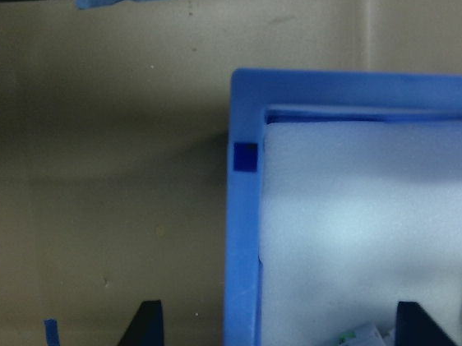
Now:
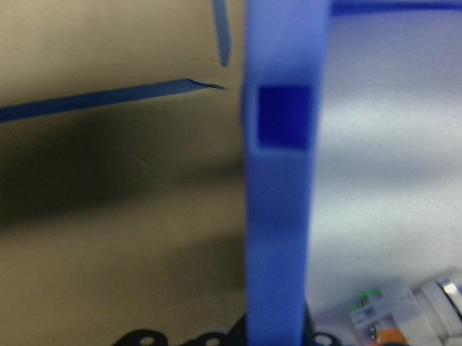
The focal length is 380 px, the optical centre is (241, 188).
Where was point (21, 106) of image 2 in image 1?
out of view
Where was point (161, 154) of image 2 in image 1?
out of view
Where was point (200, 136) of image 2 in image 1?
out of view
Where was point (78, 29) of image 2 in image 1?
out of view
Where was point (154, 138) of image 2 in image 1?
out of view
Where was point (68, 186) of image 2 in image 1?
out of view
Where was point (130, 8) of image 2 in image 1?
out of view
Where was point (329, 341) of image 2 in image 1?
on the gripper
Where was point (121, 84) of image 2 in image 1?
out of view
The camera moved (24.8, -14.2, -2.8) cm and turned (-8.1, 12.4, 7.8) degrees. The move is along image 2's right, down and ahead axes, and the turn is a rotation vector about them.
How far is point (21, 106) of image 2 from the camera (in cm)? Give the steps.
Same point in image 1: out of view, so can't triangulate
Estimated depth ≈ 26.2 cm
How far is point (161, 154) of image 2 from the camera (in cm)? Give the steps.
Same point in image 1: out of view, so can't triangulate
Estimated depth ≈ 28.8 cm
